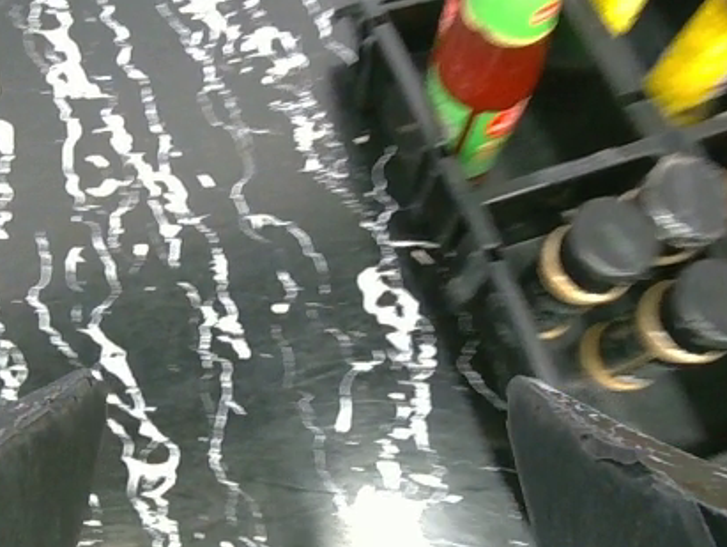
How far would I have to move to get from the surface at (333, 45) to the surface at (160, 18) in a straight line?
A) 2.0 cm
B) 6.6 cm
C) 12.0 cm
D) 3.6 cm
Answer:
C
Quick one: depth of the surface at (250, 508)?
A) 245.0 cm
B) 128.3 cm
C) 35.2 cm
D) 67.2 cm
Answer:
C
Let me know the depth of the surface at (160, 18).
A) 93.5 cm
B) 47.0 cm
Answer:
B
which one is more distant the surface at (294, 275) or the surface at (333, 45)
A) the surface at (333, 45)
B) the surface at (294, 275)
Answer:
A
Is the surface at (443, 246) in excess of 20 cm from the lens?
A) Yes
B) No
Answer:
A
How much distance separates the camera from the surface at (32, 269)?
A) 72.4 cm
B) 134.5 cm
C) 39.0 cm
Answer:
C
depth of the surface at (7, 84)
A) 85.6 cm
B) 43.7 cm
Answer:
B
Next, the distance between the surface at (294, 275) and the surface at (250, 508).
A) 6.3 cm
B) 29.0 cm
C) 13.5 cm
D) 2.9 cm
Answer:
C
